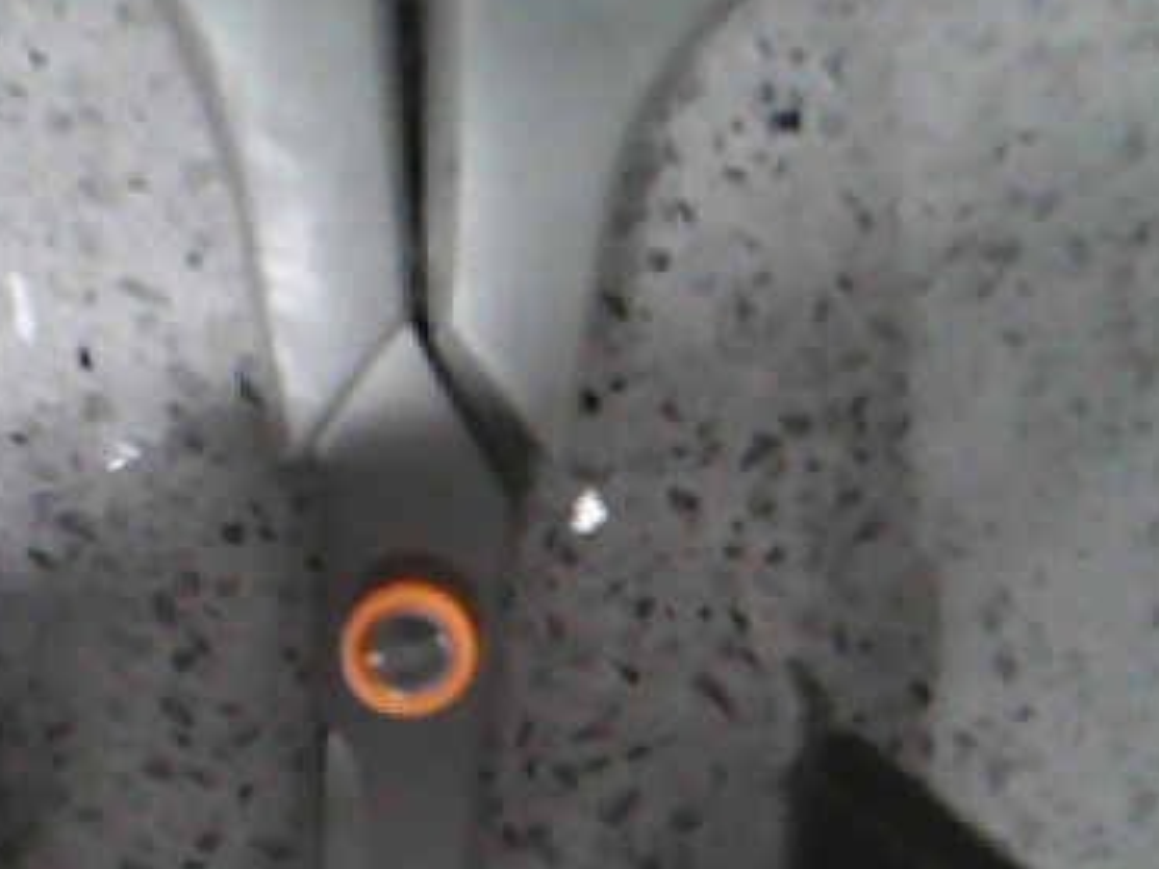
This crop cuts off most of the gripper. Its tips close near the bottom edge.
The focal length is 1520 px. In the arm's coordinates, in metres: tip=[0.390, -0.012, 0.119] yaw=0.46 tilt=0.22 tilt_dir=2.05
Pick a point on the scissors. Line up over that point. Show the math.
Scissors: at (423, 126)
Spot straight below the gripper: (398, 835)
Gap right in the picture ≈ 0.004 m
Gap up in the picture ≈ 0.055 m
Picture right, in the arm's axes = (cos(yaw), sin(yaw)) = (cos(0.46), sin(0.46)) = (0.896, 0.444)
Picture up, in the arm's axes = (-sin(yaw), cos(yaw)) = (-0.444, 0.896)
Move = gap right × picture right + gap up × picture up = 0.004 × (0.896, 0.444) + 0.055 × (-0.444, 0.896) = (-0.021, 0.051) m
Goal = tip + move = (0.390, -0.012) + (-0.021, 0.051) = (0.369, 0.039) m
Distance to move = √((-0.021)² + 0.051²) = 0.055 m
Lined up to begin with (within 0.02 m)? 0.055 ≥ 0.02, so no
